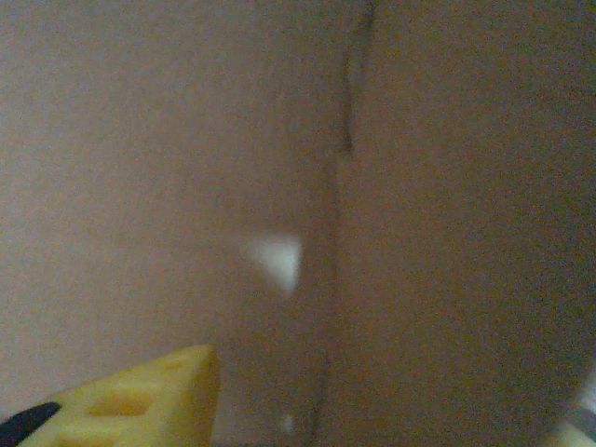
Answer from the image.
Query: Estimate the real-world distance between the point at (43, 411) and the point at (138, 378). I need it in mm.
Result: That's roughly 16 millimeters.
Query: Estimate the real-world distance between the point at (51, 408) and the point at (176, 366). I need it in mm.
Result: That's roughly 23 millimeters.
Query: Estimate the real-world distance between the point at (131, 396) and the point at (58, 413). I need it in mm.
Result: That's roughly 13 millimeters.
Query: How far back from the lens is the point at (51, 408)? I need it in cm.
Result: Estimated at 6.3 centimeters.
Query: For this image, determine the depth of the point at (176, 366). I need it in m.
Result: Its depth is about 0.079 meters.
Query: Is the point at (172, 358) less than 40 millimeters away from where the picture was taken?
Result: No
